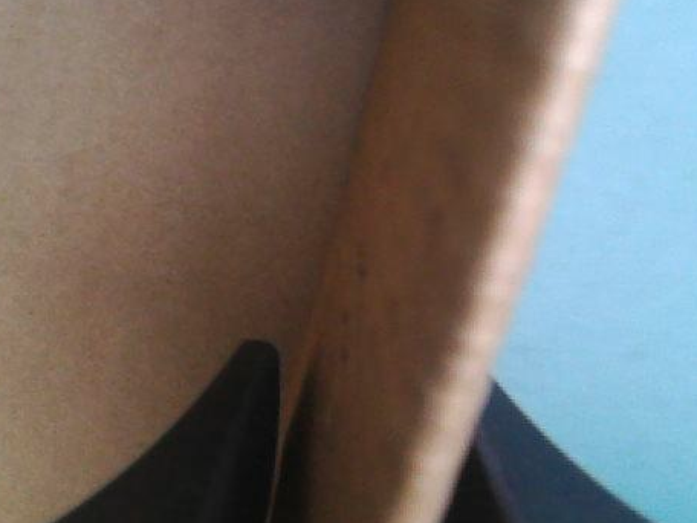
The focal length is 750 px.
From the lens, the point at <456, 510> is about ten centimetres away.
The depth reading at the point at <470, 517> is nine centimetres.
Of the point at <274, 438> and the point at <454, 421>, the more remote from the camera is the point at <274, 438>.
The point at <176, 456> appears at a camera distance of nine centimetres.
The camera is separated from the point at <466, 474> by nine centimetres.
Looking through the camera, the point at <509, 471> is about eight centimetres away.
